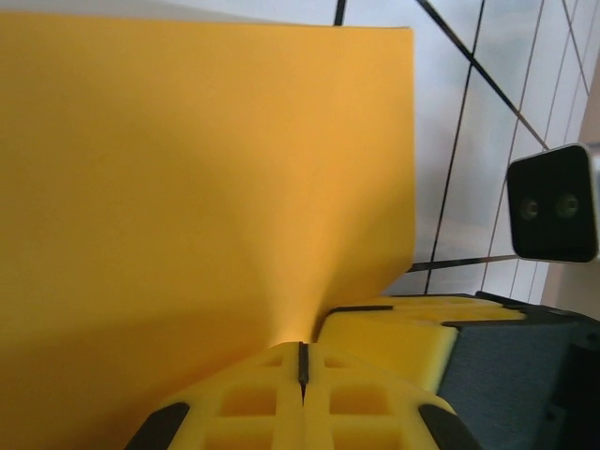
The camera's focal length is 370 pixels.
The difference in camera distance, the surface at (348, 281) minus the surface at (242, 229), is 1.5 in.
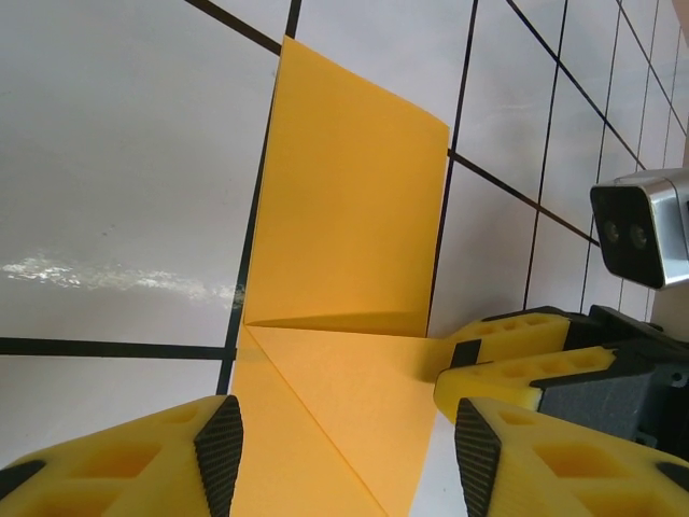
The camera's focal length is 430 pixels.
The difference in camera distance, the surface at (586, 135) minus the surface at (396, 50), is 5.7 in.
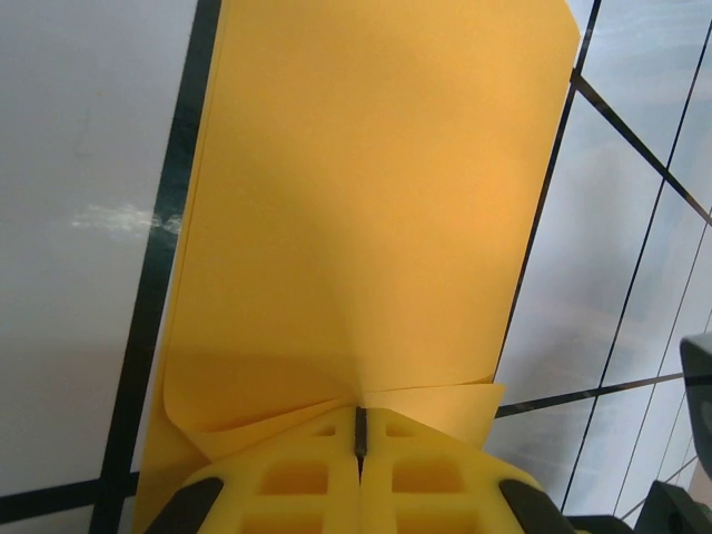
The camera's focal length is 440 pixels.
The difference in camera distance, the surface at (682, 476) minus the surface at (604, 372), is 8.7 in.
